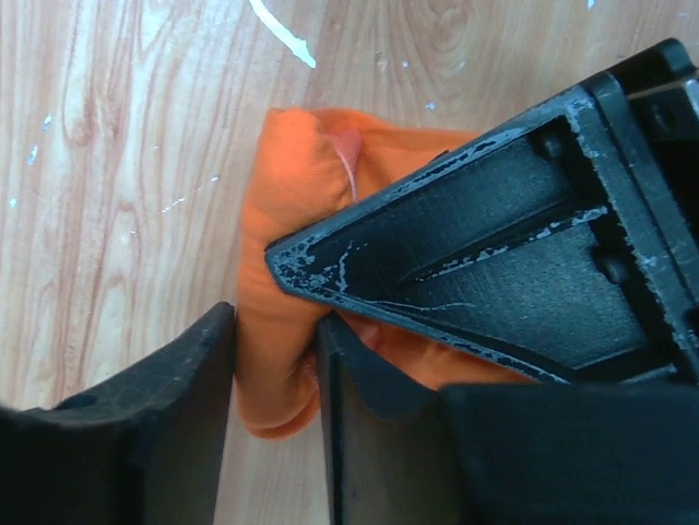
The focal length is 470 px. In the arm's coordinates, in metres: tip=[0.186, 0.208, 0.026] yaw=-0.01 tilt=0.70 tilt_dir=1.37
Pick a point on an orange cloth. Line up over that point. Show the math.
Orange cloth: pixel (331, 152)
Going straight down, the gripper lands at: (274, 316)
Error right in the picture: about 0.012 m
Error up in the picture: about 0.050 m
Picture right, in the arm's axes = (cos(yaw), sin(yaw)) = (cos(-0.01), sin(-0.01)) = (1.000, -0.010)
Picture up, in the arm's axes = (-sin(yaw), cos(yaw)) = (0.010, 1.000)
Move = error right * picture right + error up * picture up = 0.012 * (1.000, -0.010) + 0.050 * (0.010, 1.000) = (0.013, 0.050) m
New position = tip + move = (0.186, 0.208) + (0.013, 0.050) = (0.199, 0.258) m
Distance to move = sqrt(0.013^2 + 0.050^2) = 0.052 m
Lined up to begin with (within 0.02 m)? 0.052 >= 0.02, so no
